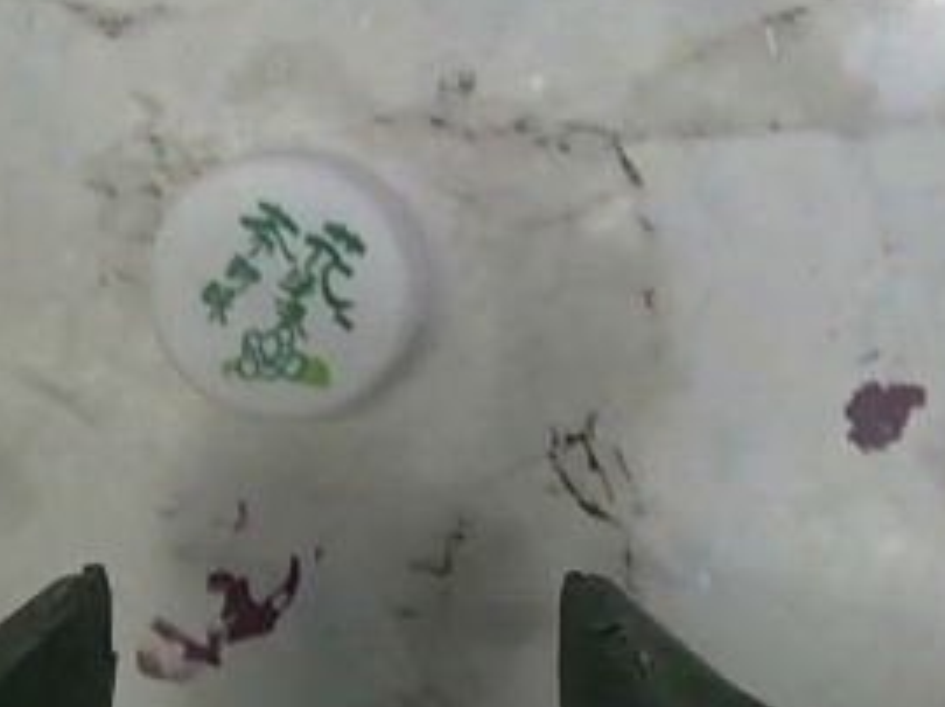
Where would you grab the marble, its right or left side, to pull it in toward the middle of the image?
left
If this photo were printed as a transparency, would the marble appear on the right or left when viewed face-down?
left
